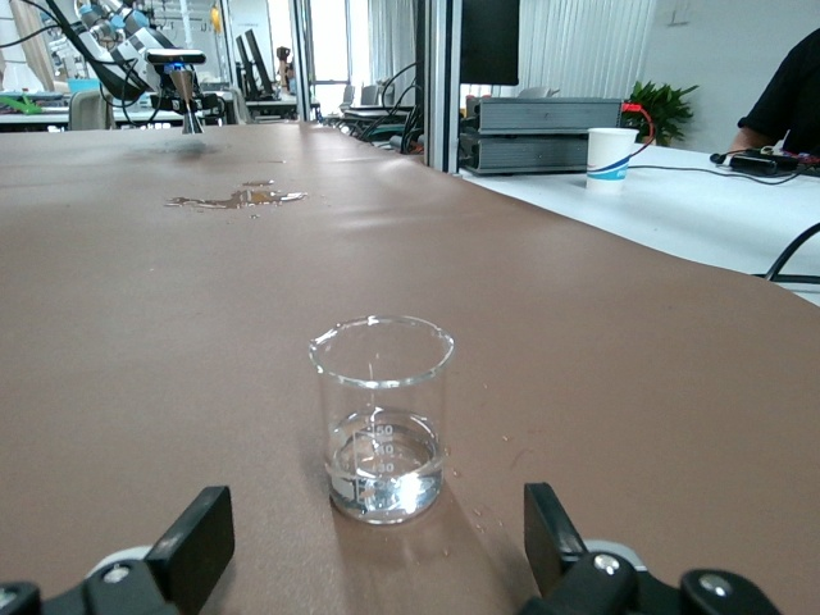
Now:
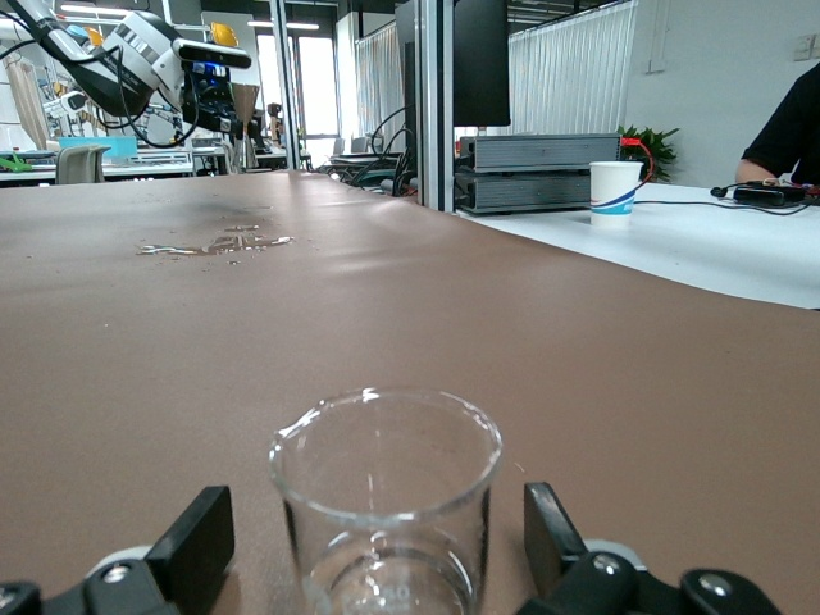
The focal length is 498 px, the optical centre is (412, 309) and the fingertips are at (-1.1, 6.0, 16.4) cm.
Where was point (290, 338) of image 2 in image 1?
[307, 285]
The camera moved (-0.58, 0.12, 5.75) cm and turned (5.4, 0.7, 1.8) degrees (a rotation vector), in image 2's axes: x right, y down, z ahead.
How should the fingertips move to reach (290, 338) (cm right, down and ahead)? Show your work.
Match in image 1: (307, 285)
Lens distortion: small
With the camera's turn undone = (307, 285) rotated by (-5.4, -0.7, -1.8) degrees = (301, 335)
Shift in x = 301 − 290 = 11 px
Pixels from centre = 301 − 412 = -111 px
Depth = (focal length × move right − pixels from centre × move ahead) / shift = (498 × (-0.58) − (-111) × 5.75) / 11 = (-288.84 − (-638.25)) / 11 = 349.41 / 11 = 31.8 cm
Right of the camera = (x − centre x) × depth / focal length = (290 − 412) × 31.8 / 498 = -7.8 cm
Down from the camera = (y − centre y) × depth / focal length = (338 − 309) × 31.8 / 498 = 1.9 cm
From the fingertips = (right, down, depth) − fingertips = (-7.8, 1.9, 31.8) − (-1.1, 6.0, 16.4) = (-6.7, -4.1, 15.4) cm
If I closed now, would that point be between the fingertips? no
